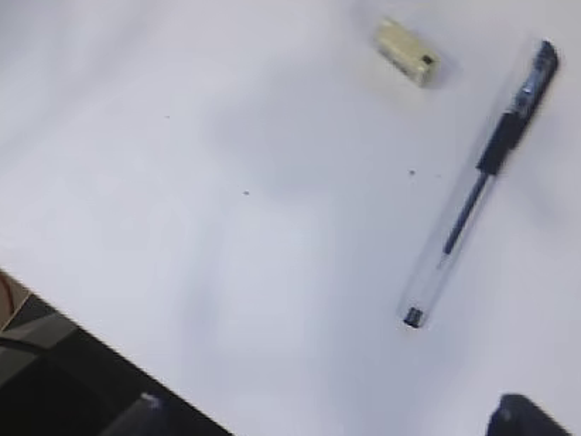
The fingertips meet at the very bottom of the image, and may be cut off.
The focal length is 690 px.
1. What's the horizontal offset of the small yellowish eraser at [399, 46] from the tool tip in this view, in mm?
Right: 40 millimetres.
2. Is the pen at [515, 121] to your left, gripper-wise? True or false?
False.
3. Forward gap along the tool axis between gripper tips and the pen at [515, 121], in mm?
230 millimetres.
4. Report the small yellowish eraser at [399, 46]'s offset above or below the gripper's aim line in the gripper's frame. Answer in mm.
Up: 34 millimetres.
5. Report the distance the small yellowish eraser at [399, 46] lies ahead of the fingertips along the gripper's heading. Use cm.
23.7 centimetres.
